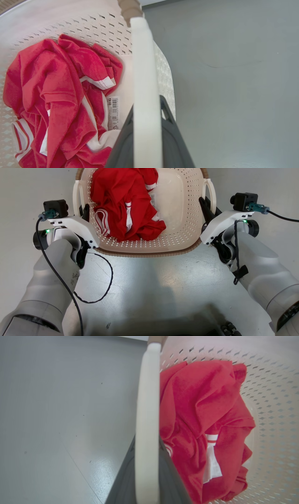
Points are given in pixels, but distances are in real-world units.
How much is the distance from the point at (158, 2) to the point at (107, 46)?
11 cm.
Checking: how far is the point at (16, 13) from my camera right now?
14 cm.
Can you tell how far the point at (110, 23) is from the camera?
15 cm.
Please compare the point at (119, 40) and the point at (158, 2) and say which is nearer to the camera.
The point at (119, 40).
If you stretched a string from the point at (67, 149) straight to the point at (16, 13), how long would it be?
16 cm.
